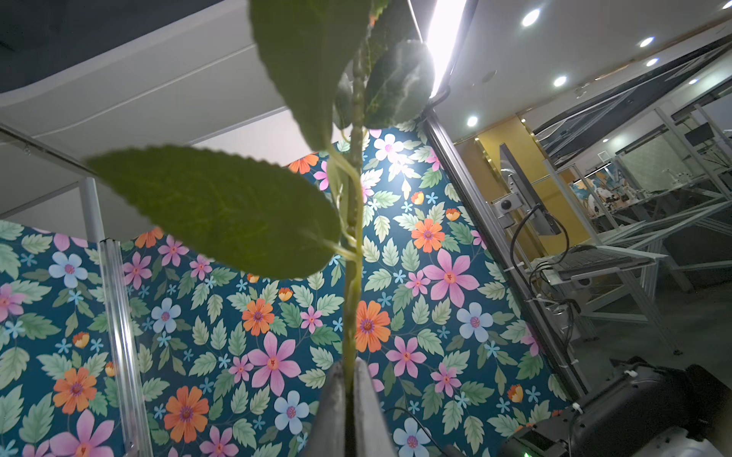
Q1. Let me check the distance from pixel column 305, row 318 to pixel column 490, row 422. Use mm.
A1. Pixel column 305, row 318 and pixel column 490, row 422 are 501 millimeters apart.

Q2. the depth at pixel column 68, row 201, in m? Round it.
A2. Pixel column 68, row 201 lies at roughly 0.86 meters from the camera.

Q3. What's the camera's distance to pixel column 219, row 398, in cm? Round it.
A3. The z-distance from the camera to pixel column 219, row 398 is 65 centimeters.

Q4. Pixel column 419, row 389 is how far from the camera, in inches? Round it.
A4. Relative to the camera, pixel column 419, row 389 sits at a depth of 25 inches.

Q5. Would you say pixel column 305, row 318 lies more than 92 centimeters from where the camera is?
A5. No

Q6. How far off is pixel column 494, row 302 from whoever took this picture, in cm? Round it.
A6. From the lens, pixel column 494, row 302 is about 65 centimeters away.

